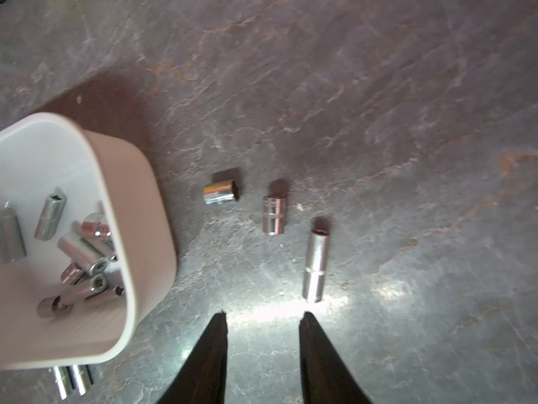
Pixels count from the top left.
How far is the long socket located at (x=318, y=241) from where the fingertips are? In inches, please. Round it. Reply in plain English.
The fingertips are 3 inches from the long socket located at (x=318, y=241).

How far would the fingers have to move in a straight line to touch the white plastic storage box located at (x=42, y=155)? In inches, please. Round it. Reply in plain English.
Roughly 9 inches.

